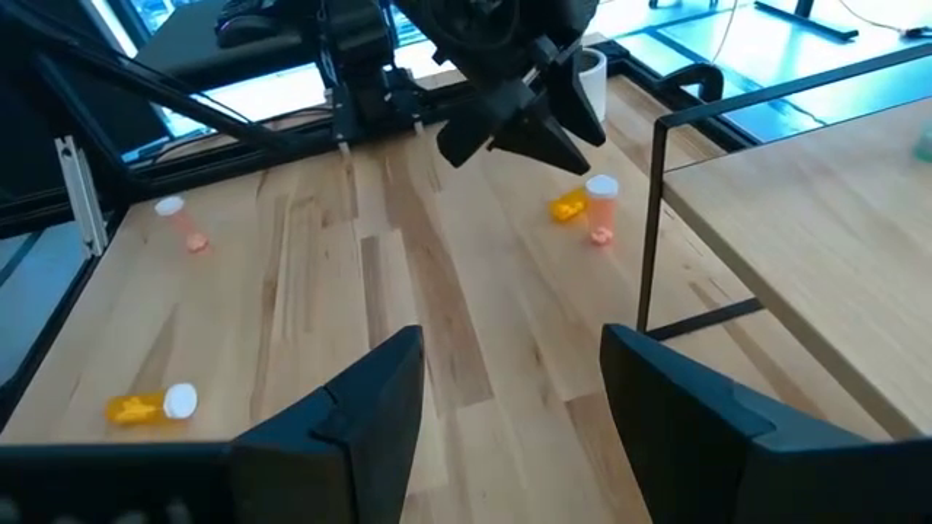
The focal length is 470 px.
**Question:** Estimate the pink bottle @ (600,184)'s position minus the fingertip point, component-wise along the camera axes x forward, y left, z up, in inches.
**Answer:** (11.7, -3.8, 3.4)

